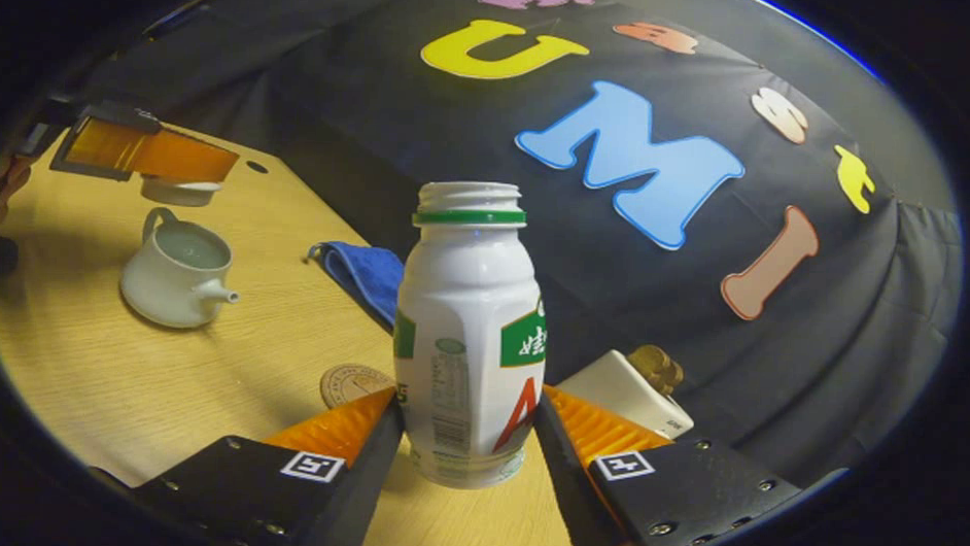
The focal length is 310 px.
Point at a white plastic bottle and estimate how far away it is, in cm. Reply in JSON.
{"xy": [472, 325], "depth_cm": 9.9}
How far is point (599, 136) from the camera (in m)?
0.445
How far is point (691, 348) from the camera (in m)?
0.443
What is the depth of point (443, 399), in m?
0.109
